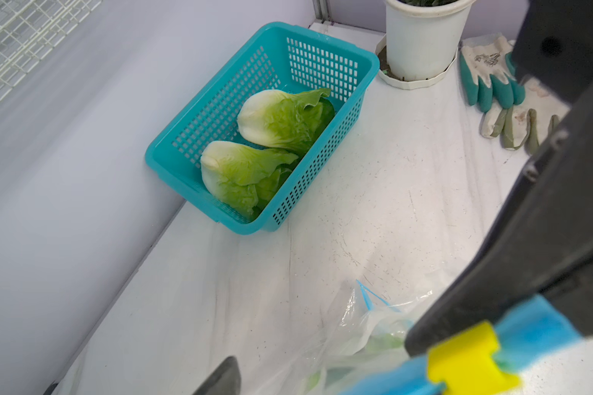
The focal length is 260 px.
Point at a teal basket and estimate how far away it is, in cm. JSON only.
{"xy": [293, 59], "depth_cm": 53.1}
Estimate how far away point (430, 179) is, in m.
0.445
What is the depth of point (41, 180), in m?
0.334
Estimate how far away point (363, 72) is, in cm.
44.9
